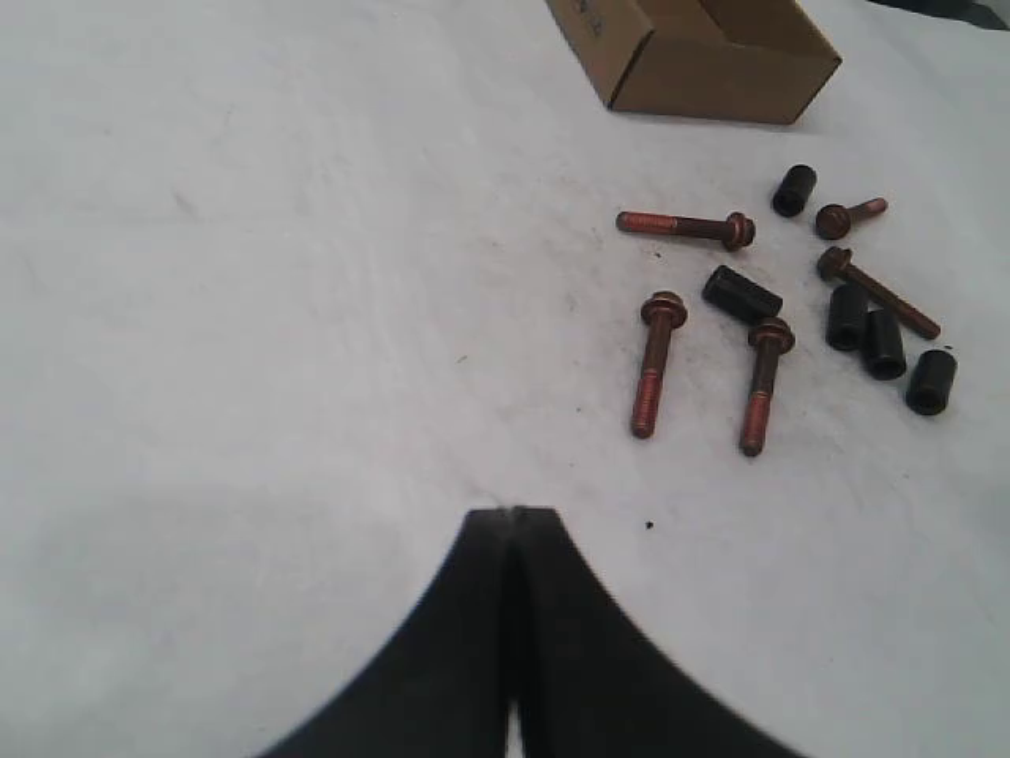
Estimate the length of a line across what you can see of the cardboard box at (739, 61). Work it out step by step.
Real size: about 15.4 cm
Edge pixels: (581, 61), (840, 61)
Size in pixels = 840 - 581 = 259 px
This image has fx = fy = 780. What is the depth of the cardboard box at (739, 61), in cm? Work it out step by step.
Depth = focal length * real size / size in pixels = 780 * 15.4 / 259 = 46.4 cm
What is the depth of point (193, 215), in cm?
29.0
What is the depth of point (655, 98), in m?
0.438
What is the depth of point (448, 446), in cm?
27.0
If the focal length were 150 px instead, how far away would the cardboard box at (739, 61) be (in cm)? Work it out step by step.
Depth = focal length * real size / size in pixels = 150 * 15.4 / 259 = 8.9 cm
